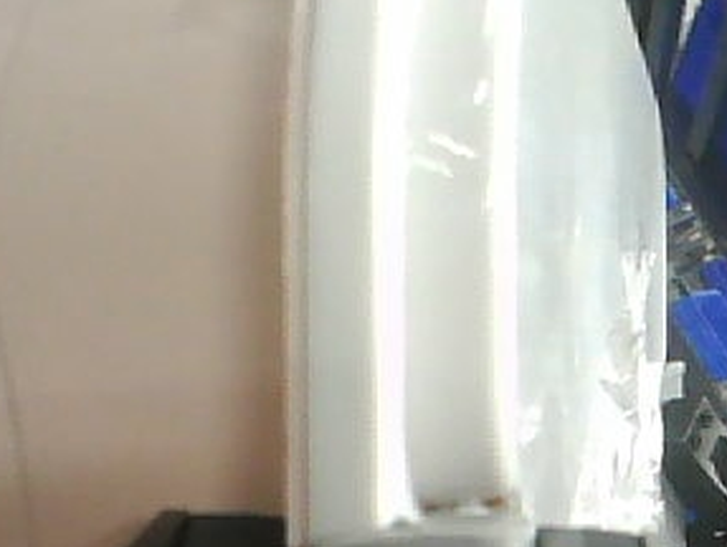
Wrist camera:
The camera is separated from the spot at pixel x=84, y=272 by 0.11 meters.
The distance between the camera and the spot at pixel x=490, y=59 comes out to 0.10 meters.
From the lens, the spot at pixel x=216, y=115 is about 0.11 meters away.
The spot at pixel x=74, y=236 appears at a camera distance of 0.11 meters.
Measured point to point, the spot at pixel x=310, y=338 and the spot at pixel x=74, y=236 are 0.03 meters apart.
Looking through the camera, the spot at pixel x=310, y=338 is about 0.09 meters away.
